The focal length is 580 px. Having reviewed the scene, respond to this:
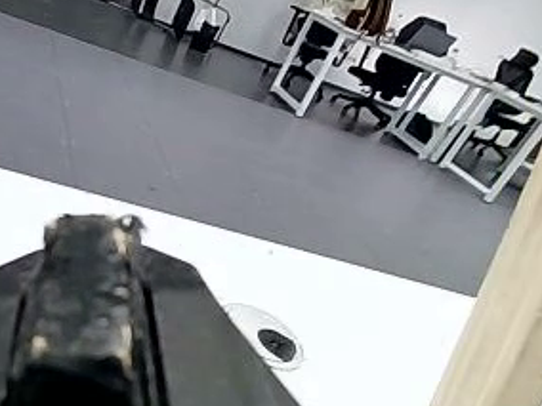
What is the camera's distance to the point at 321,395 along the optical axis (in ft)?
1.198

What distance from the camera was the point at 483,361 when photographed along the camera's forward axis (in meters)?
0.256

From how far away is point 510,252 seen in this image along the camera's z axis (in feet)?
0.845

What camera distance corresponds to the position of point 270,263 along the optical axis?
502 millimetres

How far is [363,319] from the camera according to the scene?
1.619 feet
